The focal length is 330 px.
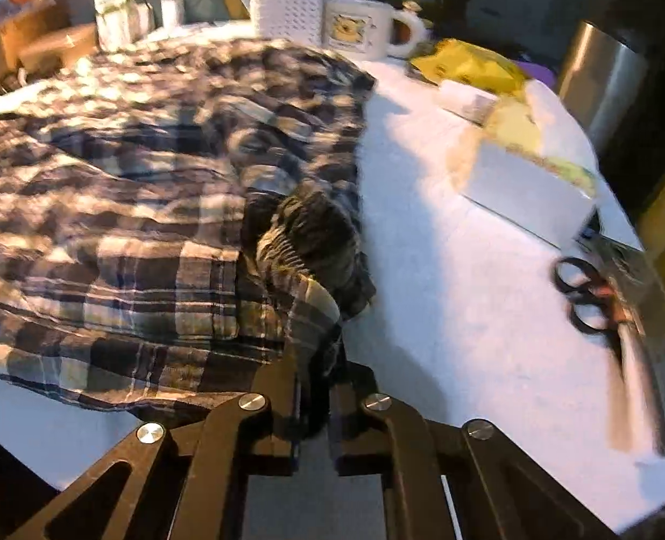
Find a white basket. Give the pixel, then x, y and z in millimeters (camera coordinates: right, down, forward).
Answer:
(287, 9), at (-53, -341, 332)

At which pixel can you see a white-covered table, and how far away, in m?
(451, 275), 0.175 m

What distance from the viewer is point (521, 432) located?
0.121 meters

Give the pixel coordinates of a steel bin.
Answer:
(602, 76)

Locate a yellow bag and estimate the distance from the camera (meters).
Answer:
(467, 60), 0.279 meters

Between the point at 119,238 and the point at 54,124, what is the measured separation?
0.191 metres

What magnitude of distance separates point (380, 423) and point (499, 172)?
18.0 cm

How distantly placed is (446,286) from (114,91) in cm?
38.9

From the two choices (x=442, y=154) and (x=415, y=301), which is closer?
(x=415, y=301)

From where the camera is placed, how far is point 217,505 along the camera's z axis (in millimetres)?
46

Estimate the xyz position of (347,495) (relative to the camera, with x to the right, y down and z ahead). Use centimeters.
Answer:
(0.7, 9.0, 10.9)

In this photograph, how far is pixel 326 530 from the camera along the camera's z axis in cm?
9.9

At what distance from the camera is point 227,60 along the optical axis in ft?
0.956

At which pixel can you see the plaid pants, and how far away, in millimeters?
[101, 221], 160 millimeters

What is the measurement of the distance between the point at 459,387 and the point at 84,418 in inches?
6.86

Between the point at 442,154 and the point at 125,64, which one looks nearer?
the point at 442,154

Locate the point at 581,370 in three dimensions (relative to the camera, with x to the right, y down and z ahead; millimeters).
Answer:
(140, 57, 139)

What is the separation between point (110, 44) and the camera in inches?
14.72

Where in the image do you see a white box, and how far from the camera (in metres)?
[526,189], 0.183 metres

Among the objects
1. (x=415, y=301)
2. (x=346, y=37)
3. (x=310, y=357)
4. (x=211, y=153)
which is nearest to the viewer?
(x=310, y=357)

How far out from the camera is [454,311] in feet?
0.528

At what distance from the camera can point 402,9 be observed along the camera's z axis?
0.350m

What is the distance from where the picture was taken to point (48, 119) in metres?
0.204
